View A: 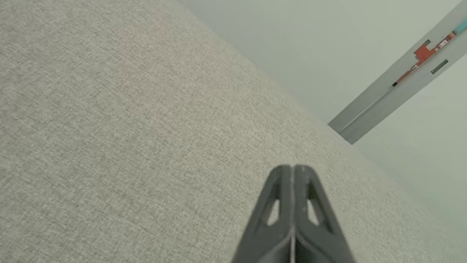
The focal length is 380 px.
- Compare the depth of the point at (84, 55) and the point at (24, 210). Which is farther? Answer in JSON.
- {"result": "point at (84, 55)"}
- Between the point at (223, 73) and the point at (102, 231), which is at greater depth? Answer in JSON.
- {"result": "point at (223, 73)"}
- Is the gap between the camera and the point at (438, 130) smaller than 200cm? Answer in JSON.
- {"result": true}
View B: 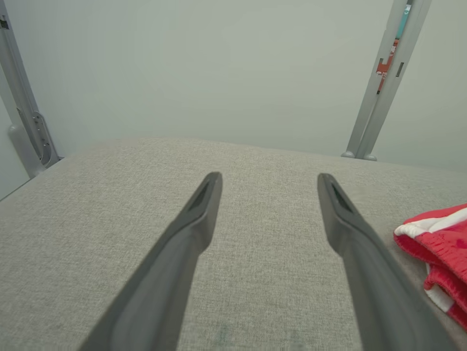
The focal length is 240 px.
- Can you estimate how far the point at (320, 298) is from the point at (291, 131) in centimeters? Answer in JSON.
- {"result_cm": 55.1}
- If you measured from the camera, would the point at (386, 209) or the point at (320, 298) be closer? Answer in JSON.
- {"result": "point at (320, 298)"}
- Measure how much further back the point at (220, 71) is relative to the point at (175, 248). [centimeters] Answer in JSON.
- {"result_cm": 54.7}
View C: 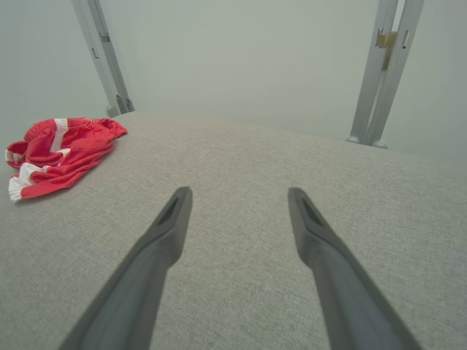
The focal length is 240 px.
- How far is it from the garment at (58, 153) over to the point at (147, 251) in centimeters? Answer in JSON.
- {"result_cm": 36.9}
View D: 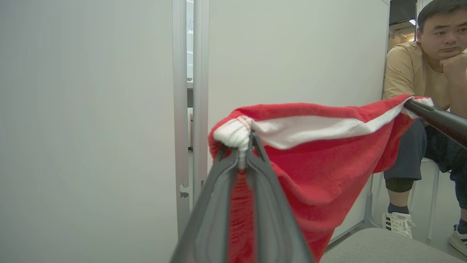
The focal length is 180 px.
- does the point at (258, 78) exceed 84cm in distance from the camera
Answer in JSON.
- {"result": false}
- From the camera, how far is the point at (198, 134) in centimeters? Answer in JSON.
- {"result_cm": 45.8}
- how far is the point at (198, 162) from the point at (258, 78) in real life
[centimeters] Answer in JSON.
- {"result_cm": 29.9}
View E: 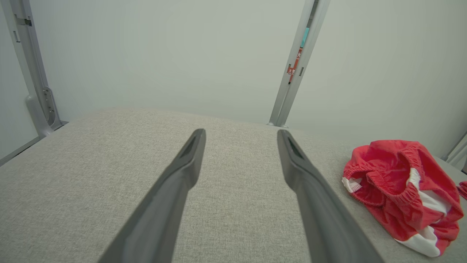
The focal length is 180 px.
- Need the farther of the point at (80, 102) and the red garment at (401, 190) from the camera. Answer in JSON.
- {"result": "point at (80, 102)"}
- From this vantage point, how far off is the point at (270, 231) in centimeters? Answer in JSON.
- {"result_cm": 21.5}
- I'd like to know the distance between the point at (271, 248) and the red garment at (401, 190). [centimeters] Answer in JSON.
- {"result_cm": 18.6}
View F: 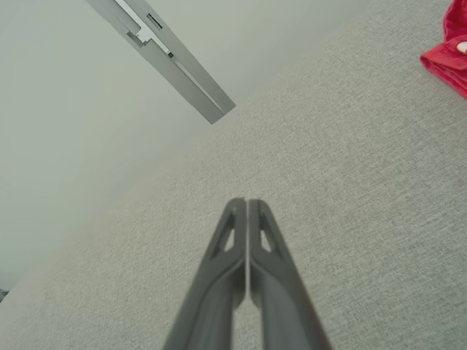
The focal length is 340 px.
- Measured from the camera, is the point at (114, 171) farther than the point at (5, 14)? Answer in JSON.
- {"result": true}
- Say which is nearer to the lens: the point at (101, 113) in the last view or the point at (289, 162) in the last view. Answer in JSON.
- {"result": "point at (289, 162) in the last view"}
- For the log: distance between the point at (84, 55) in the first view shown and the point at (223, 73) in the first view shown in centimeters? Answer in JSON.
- {"result_cm": 13.6}
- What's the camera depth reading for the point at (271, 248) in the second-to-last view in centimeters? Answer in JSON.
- {"result_cm": 19.9}
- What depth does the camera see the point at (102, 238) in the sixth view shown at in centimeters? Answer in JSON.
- {"result_cm": 45.6}
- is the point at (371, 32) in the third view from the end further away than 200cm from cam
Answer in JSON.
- {"result": false}
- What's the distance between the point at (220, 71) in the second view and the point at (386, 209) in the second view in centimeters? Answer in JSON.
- {"result_cm": 52.1}
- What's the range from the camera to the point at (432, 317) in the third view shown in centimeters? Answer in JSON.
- {"result_cm": 17.1}
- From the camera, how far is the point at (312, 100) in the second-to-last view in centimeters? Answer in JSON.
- {"result_cm": 76.4}
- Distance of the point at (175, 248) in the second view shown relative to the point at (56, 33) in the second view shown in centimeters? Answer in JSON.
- {"result_cm": 82.4}
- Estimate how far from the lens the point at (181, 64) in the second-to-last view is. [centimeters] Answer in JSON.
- {"result_cm": 68.8}
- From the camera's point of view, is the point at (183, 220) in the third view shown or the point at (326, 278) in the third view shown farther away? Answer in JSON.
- {"result": "point at (183, 220) in the third view shown"}
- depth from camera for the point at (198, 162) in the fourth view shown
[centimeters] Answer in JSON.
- {"result_cm": 46.5}
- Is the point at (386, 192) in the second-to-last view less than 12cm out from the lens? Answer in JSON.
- {"result": false}
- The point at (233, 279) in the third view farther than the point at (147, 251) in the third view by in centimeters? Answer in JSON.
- {"result_cm": 13.3}
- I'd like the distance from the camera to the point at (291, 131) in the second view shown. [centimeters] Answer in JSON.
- {"result_cm": 67.3}
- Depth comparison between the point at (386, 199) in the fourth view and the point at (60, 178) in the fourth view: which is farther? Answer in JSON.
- {"result": "point at (386, 199) in the fourth view"}
